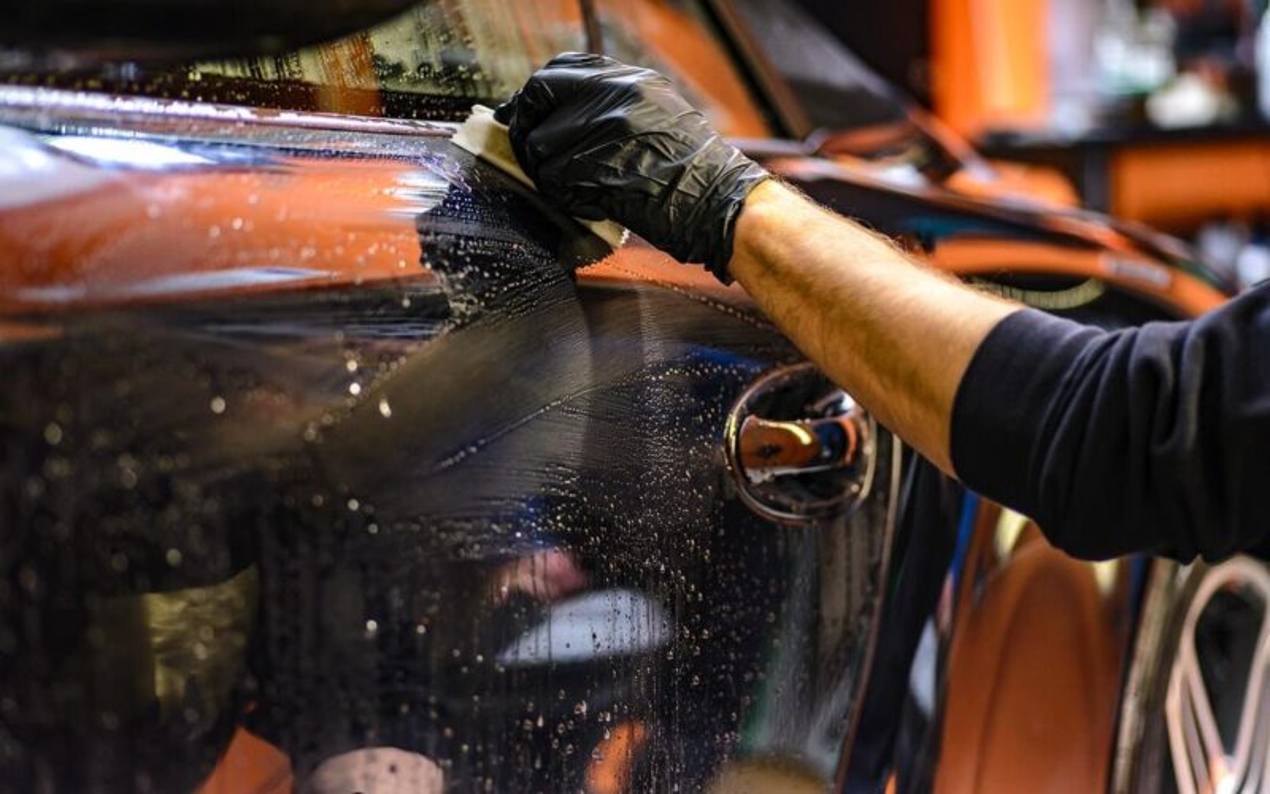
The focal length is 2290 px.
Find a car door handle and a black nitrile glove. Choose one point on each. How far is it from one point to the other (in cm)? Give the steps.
Car door handle: at (800, 447), depth ≈ 124.0 cm
Black nitrile glove: at (629, 154), depth ≈ 121.0 cm
Gap in the image plane ≈ 18.0 cm
Depth gap = 124.0 - 121.0 = 3.0 cm
Distance = sqrt(gap in the image plane^2 + depth gap^2) = sqrt(18.0^2 + 3.0^2) = 18.2 cm
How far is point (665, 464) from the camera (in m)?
1.152
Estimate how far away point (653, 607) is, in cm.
114.5
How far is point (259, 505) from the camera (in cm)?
96.4
